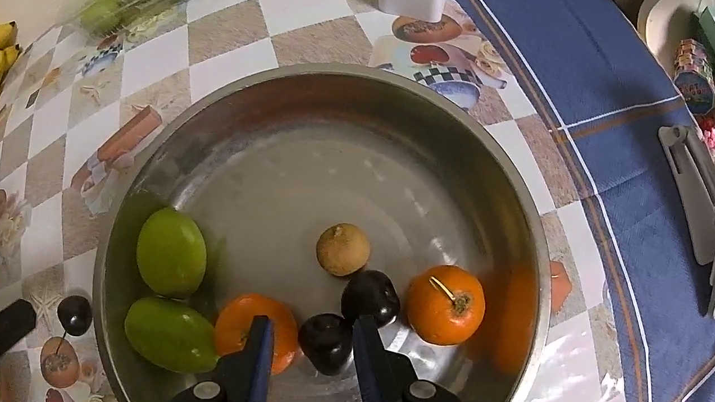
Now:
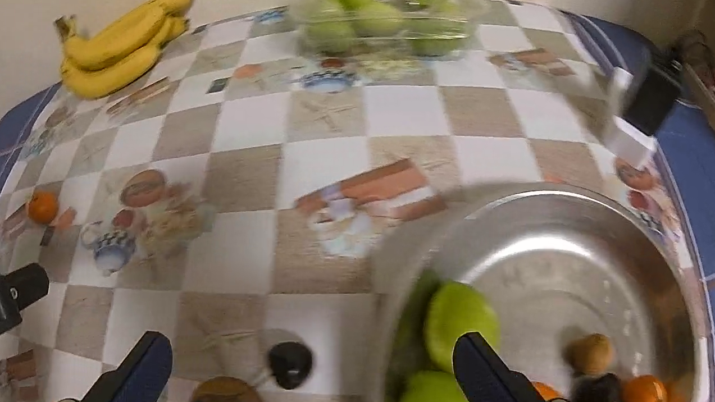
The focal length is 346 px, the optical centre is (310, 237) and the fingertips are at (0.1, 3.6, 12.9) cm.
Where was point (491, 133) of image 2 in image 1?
[230, 48]
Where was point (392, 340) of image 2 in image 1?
[106, 277]
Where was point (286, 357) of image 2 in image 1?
[69, 310]
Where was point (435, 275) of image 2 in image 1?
[140, 210]
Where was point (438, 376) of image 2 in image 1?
[147, 301]
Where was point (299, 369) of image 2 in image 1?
[77, 316]
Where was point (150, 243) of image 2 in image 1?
[2, 250]
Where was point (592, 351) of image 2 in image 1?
[327, 247]
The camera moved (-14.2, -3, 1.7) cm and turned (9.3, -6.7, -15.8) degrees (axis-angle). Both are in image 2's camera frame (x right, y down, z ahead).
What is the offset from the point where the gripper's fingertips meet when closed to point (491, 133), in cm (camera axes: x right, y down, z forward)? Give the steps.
In image 1: (230, 48)
Lens distortion: too large to triangulate
Depth ≈ 24.0 cm
Right of the camera ≈ 14.5 cm
Down from the camera ≈ -8.3 cm
Offset = (right, down, depth) − fingertips = (14.5, -8.3, 24.0) − (0.1, 3.6, 12.9) = (14.4, -11.9, 11.1) cm
Would the fingertips close on that exact spot? no
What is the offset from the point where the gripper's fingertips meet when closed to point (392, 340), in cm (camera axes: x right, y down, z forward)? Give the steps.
In image 1: (106, 277)
Lens distortion: too large to triangulate
Depth ≈ 16.5 cm
Right of the camera ≈ 4.2 cm
Down from the camera ≈ 5.2 cm
Offset = (right, down, depth) − fingertips = (4.2, 5.2, 16.5) − (0.1, 3.6, 12.9) = (4.1, 1.6, 3.6) cm
Would the fingertips close on that exact spot? no
